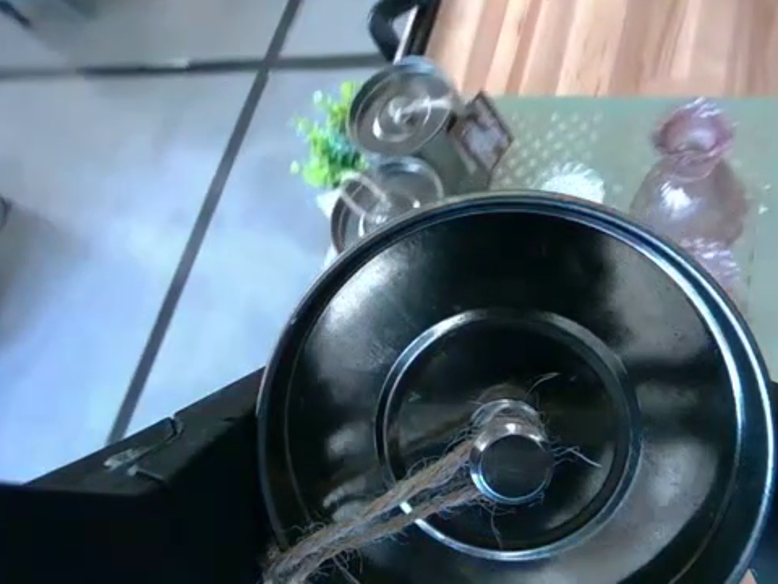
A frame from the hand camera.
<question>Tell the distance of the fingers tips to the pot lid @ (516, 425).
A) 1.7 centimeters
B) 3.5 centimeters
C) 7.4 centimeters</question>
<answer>B</answer>
